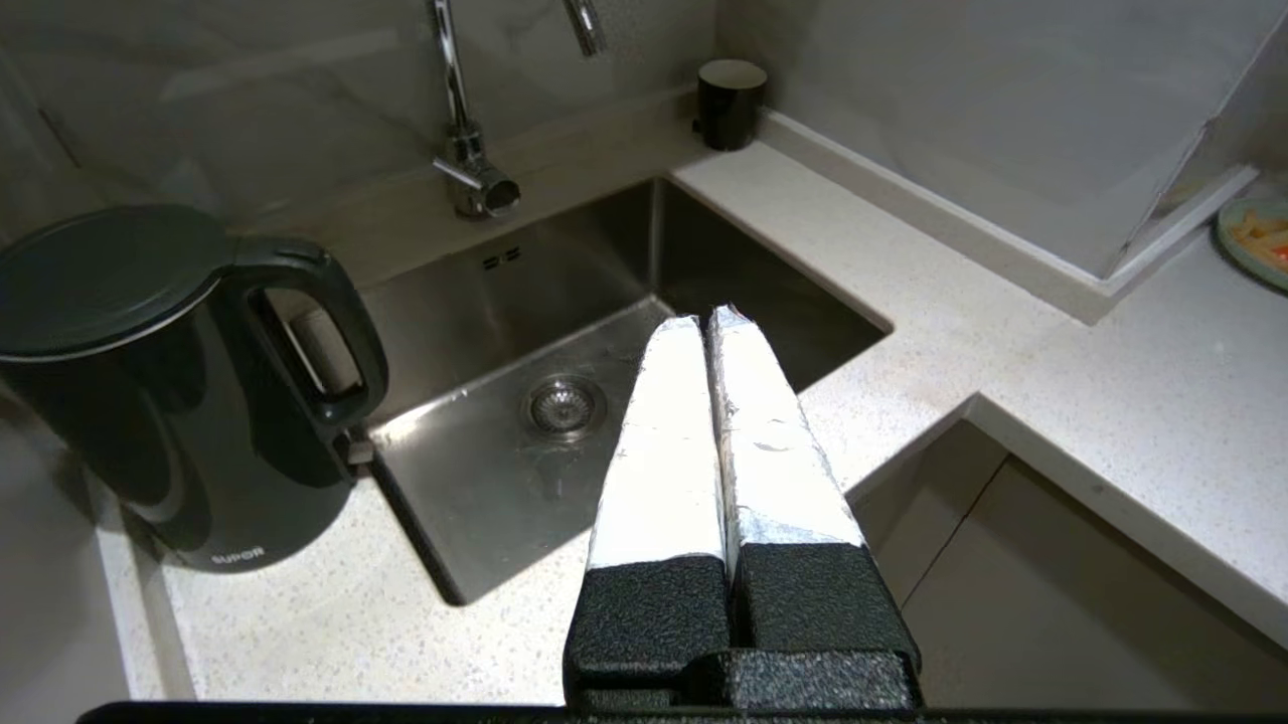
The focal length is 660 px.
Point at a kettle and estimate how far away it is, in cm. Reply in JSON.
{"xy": [171, 393], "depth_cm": 36.6}
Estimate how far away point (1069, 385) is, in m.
0.63
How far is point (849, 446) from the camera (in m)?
0.58
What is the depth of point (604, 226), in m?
0.89
